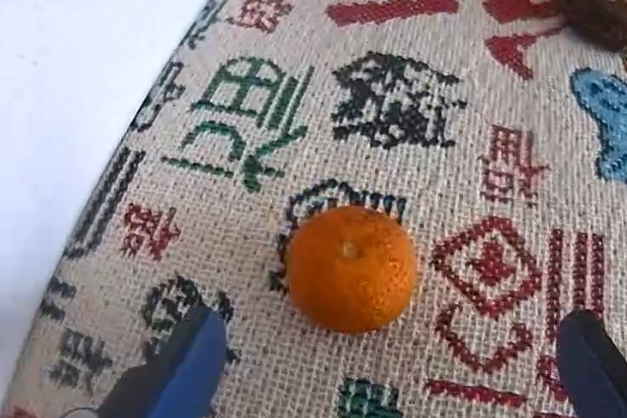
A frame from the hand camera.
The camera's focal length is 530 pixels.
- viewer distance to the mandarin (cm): 12.0
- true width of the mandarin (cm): 3.3
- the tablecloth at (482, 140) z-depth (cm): 17.5
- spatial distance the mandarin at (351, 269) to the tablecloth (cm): 7.5
